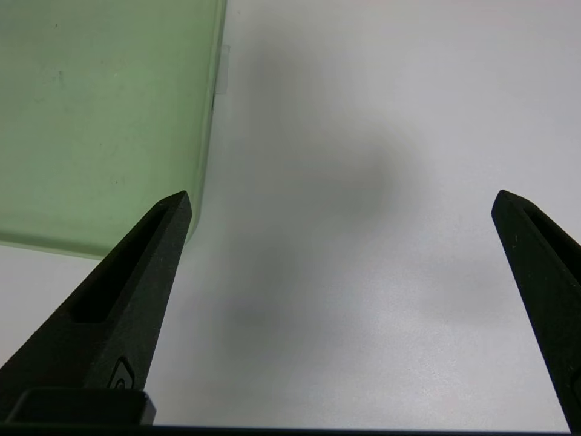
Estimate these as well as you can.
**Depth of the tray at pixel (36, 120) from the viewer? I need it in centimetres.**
26.5 cm

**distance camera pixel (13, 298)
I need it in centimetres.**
27.0 cm

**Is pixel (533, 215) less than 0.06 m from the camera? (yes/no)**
no

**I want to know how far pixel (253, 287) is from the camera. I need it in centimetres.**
24.5 cm

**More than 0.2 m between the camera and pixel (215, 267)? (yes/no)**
yes

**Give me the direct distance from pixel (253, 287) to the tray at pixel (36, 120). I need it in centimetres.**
18.2 cm

